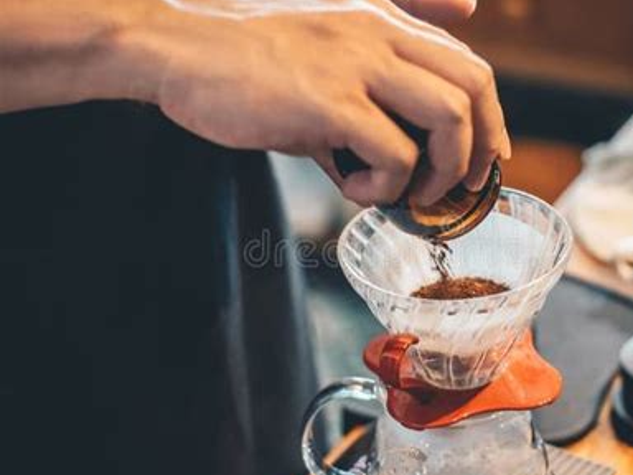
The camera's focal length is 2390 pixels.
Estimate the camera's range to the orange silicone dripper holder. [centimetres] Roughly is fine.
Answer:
about 115 cm
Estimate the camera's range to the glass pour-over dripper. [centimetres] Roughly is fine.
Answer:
about 122 cm
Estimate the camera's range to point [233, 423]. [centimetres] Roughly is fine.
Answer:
about 142 cm
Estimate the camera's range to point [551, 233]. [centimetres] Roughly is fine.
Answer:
about 120 cm
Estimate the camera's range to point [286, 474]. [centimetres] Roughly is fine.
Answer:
about 148 cm
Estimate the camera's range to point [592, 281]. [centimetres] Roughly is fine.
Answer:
about 153 cm
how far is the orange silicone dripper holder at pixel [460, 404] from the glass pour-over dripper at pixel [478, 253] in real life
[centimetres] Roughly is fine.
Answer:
about 10 cm
